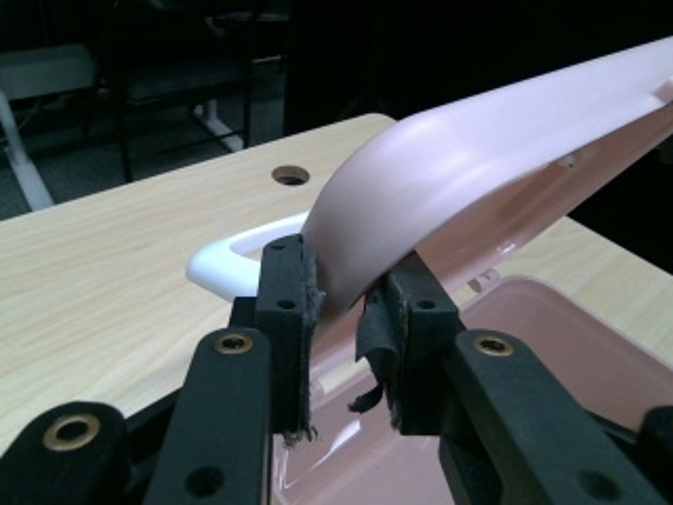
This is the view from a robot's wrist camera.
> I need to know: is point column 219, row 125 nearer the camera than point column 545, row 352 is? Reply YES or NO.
NO
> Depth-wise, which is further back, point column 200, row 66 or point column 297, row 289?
That would be point column 200, row 66.
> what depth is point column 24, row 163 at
Point column 24, row 163 sits about 4.8 ft away.
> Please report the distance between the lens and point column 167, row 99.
4.0 ft.
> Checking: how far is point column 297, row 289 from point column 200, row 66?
Close to 4.6 ft.
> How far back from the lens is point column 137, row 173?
Close to 5.2 ft.
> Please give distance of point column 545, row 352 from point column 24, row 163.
It's about 5.6 ft.
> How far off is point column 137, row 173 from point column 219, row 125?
Best guess: 1.5 ft.
